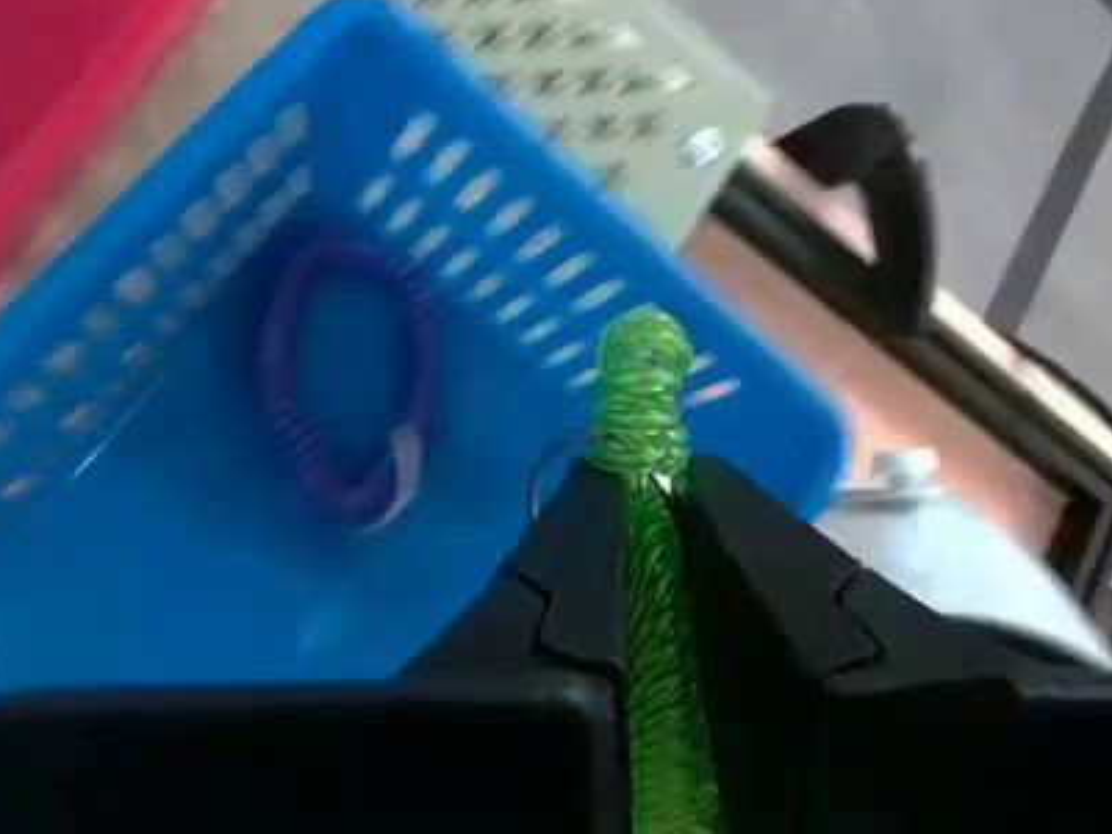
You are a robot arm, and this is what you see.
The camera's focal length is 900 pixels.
The purple coil — how wide is it in reality (centimeters)? Just the number.

3.2

In the real world, how long is the purple coil (centimeters)? Just the number.

5.3

